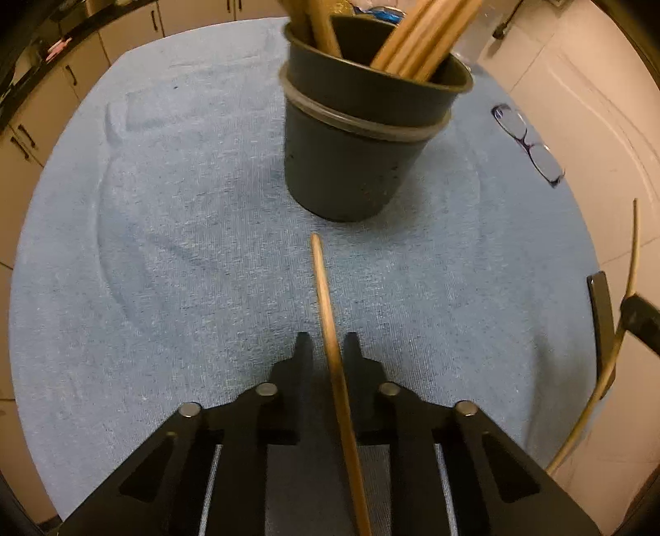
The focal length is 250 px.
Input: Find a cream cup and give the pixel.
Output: This image doesn't seem to have a cream cup in it.
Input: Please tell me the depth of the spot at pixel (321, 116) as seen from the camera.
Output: Around 0.082 m
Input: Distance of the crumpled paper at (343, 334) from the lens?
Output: This image doesn't seem to have a crumpled paper in it.
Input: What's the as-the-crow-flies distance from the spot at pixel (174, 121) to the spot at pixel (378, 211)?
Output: Around 0.190 m
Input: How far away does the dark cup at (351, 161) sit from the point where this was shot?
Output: Around 0.101 m
